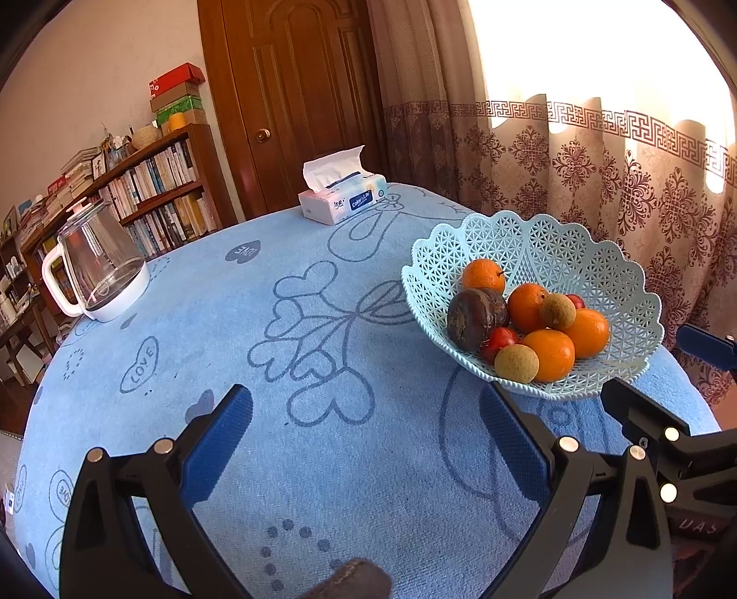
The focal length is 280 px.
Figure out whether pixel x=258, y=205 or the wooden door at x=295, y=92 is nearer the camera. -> wooden door at x=295, y=92
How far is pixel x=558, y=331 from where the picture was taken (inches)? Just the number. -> 6
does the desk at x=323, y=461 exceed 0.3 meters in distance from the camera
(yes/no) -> No
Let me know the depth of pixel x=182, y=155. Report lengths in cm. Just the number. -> 94
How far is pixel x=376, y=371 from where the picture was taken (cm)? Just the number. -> 20
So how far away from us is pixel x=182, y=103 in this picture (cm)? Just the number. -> 82
